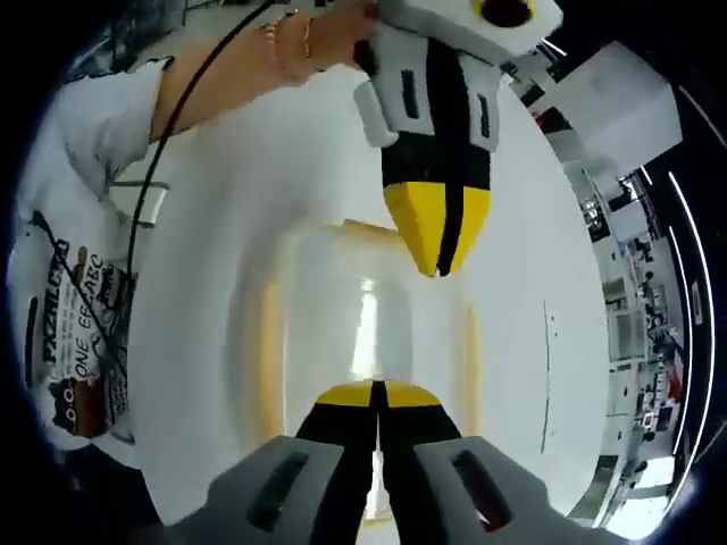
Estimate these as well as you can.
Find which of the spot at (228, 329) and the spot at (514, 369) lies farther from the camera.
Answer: I think the spot at (514, 369).
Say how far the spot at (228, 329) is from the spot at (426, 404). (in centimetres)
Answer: About 16.8 centimetres, straight-line.
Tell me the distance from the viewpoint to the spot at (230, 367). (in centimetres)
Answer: Maybe 16.0 centimetres.
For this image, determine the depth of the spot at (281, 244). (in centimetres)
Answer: The depth is 21.0 centimetres.
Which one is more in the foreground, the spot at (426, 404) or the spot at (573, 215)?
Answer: The nearer one is the spot at (426, 404).
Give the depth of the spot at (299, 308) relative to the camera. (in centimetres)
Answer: Approximately 20.1 centimetres.
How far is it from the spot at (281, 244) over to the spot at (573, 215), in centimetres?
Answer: Close to 92.3 centimetres.
